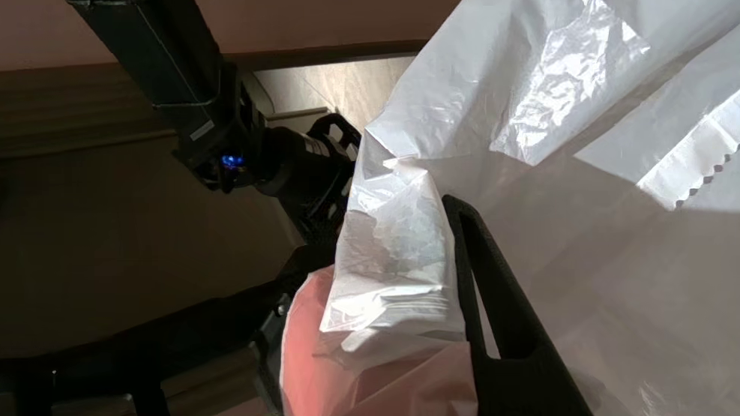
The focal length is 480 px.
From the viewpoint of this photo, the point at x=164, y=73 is 0.386 m away.
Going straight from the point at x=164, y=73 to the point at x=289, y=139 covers 0.208 m.
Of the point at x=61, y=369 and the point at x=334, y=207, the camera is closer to the point at x=61, y=369.
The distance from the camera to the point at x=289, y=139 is 0.583 m.
